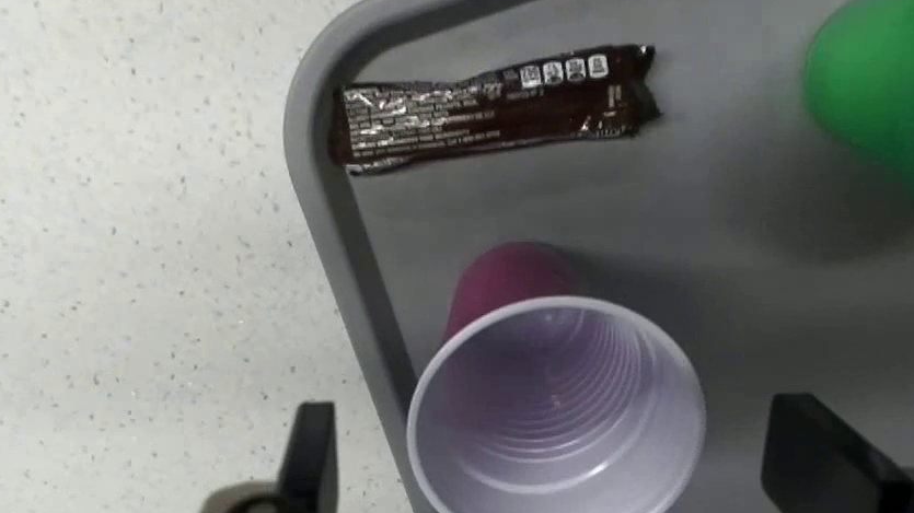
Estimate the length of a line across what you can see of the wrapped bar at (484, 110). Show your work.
Real span ≈ 12.4 cm
Edges: (329, 134), (646, 87)
Apparent span = sqrt((646 - 329)^2 + (134 - 87)^2) = 320 px
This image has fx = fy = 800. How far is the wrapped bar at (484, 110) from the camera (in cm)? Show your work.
Depth = focal length * real span / apparent span = 800 * 12.4 / 320 = 31.0 cm
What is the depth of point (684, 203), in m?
0.337
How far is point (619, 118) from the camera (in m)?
0.311
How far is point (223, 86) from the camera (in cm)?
32.4
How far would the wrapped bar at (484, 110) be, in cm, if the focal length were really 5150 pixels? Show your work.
Depth = focal length * real span / apparent span = 5150 * 12.4 / 320 = 199.6 cm
